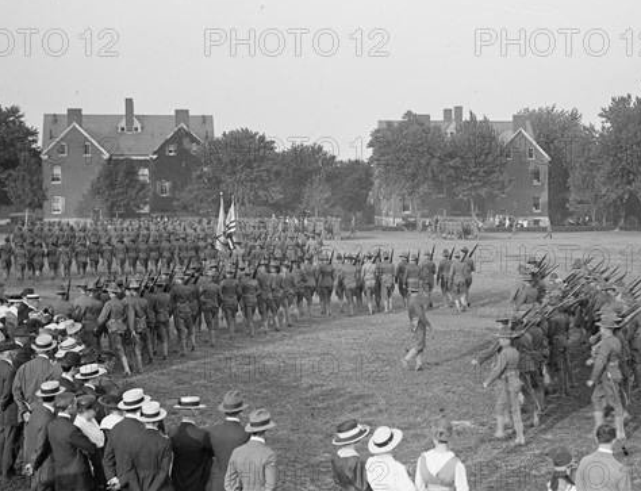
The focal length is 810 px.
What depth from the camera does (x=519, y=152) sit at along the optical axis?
7105cm

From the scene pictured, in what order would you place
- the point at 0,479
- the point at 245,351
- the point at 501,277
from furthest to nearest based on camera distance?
1. the point at 501,277
2. the point at 245,351
3. the point at 0,479

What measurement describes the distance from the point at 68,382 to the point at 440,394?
7.30 metres

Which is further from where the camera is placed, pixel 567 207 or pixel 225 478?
pixel 567 207

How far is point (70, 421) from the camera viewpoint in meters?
7.66

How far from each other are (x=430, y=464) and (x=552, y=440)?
5547 millimetres

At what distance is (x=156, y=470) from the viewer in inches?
287

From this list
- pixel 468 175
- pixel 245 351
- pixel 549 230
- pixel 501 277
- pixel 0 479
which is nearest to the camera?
pixel 0 479

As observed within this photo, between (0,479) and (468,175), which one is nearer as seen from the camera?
(0,479)

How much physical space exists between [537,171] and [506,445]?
207ft

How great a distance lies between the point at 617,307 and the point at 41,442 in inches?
381

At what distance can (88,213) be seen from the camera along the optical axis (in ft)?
187

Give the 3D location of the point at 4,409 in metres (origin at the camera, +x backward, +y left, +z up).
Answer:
(-10.12, 3.92, -2.03)

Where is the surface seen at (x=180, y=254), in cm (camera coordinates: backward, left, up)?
(-3042, 526, -35)

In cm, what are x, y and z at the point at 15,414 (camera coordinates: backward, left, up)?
(-1001, 374, -207)

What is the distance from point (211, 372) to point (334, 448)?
208 inches

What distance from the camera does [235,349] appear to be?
18.3 m

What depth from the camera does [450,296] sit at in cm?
2588

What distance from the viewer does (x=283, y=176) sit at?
6359 centimetres

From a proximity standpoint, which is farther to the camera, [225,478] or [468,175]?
[468,175]

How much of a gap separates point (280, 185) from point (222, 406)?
55.1m

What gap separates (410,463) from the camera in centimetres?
1064

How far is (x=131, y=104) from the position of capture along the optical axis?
65.5 meters
